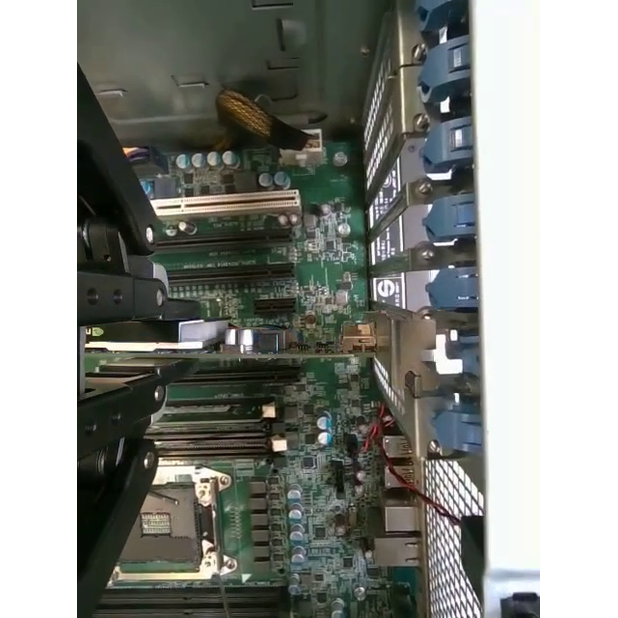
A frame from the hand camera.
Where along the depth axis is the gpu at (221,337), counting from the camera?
15.0 cm
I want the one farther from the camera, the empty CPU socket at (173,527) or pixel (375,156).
The empty CPU socket at (173,527)
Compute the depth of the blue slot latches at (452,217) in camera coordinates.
10.4 cm
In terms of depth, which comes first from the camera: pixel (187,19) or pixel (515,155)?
Pixel (515,155)
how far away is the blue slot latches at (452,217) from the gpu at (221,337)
9.4 cm
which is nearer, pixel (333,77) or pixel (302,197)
Pixel (333,77)
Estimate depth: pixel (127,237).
9.7 cm
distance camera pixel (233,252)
22.9 cm
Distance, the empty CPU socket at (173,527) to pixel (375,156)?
24.8 cm
